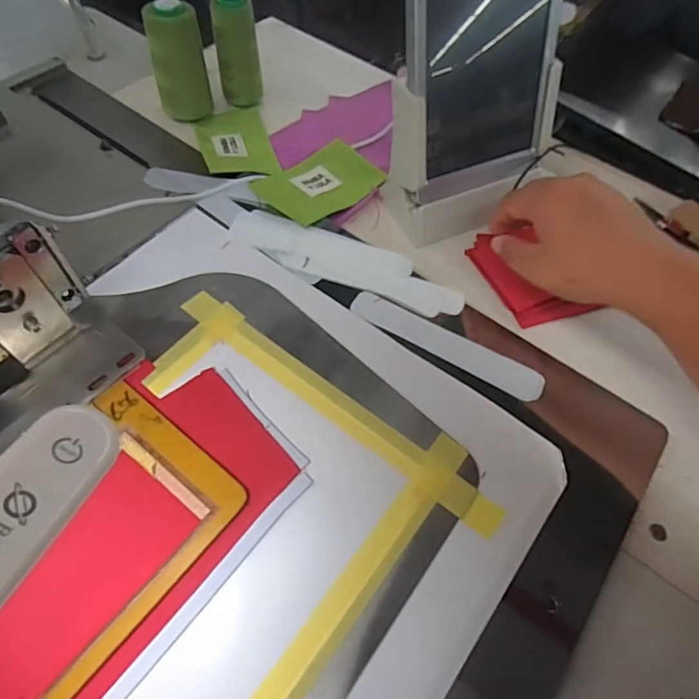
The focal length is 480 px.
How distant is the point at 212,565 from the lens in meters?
0.30

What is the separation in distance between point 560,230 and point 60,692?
42.3cm

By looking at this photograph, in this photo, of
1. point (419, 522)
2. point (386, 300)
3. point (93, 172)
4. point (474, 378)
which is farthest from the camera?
point (93, 172)

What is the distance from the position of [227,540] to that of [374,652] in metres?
0.11

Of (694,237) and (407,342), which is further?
(694,237)

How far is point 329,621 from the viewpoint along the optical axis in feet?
0.96

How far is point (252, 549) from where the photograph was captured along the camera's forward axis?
0.31 m

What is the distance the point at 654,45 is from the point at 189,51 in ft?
5.20

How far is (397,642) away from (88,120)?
1.958 feet

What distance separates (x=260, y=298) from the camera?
41.7 cm

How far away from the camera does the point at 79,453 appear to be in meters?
0.17

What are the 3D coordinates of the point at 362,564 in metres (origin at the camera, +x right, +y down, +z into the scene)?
(0.008, 0.137, 0.310)

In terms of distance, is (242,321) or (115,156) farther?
(115,156)

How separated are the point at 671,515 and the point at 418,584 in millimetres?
201

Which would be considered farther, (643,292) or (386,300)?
(386,300)

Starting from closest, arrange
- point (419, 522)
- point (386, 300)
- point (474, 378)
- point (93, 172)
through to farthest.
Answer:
point (419, 522)
point (474, 378)
point (386, 300)
point (93, 172)

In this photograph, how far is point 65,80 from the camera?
59.3 centimetres

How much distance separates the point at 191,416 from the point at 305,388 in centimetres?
8.6

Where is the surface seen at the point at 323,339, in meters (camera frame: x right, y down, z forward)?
(-0.022, -0.008, 0.401)

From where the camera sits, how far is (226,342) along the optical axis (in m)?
0.39

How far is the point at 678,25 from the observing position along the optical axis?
1418mm

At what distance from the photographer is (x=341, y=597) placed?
0.30 m

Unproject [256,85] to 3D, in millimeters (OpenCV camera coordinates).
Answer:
(-111, -317, 581)
